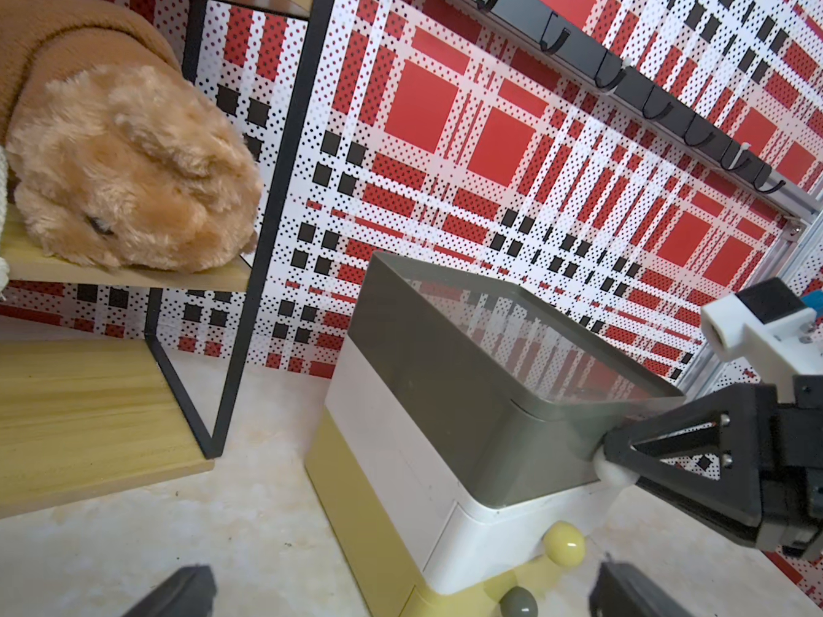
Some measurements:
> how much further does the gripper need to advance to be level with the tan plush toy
~16.5 centimeters.
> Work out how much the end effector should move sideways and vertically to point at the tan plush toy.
Left 16.7 centimeters; up 10.9 centimeters.
